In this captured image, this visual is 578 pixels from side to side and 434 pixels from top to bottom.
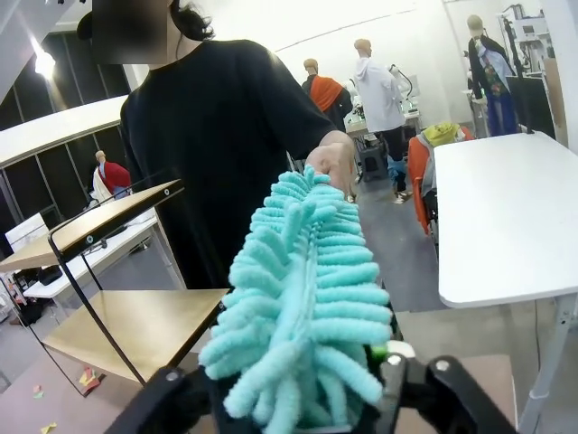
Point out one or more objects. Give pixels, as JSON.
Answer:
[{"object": "teal fluffy duster", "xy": [307, 299]}]

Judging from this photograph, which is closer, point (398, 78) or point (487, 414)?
point (487, 414)

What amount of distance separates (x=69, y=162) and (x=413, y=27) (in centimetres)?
708.7

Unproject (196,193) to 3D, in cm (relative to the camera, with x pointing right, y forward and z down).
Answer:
(-18.9, 63.9, -6.7)

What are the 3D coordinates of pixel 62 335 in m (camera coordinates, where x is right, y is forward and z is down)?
(-0.442, 0.498, 0.212)

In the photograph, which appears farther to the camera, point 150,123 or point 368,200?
point 368,200

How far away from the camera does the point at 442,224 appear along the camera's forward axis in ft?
2.483

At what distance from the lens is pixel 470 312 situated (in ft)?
4.861

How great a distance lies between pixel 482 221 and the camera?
2.309ft

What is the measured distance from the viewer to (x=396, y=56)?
16.407 ft

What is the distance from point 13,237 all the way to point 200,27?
4634mm

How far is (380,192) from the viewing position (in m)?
3.492

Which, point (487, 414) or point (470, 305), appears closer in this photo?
point (487, 414)

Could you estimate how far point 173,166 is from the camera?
635 mm

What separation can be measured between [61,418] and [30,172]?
20.897 ft

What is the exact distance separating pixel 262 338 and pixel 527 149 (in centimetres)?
137.9

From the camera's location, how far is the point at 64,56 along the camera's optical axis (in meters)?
4.822

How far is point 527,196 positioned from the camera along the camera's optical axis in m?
0.725
